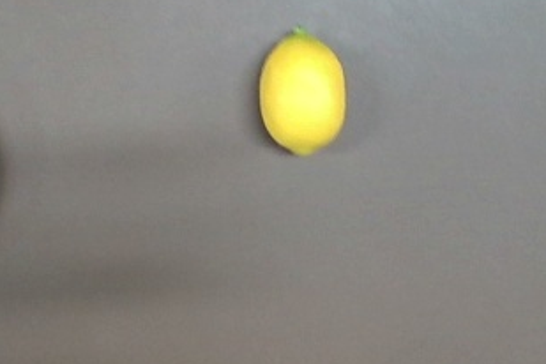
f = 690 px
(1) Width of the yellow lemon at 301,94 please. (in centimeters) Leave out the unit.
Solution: 6.5
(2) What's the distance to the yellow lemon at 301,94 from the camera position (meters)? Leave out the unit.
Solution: 0.494
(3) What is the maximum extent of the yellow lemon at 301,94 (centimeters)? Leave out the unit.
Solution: 9.3
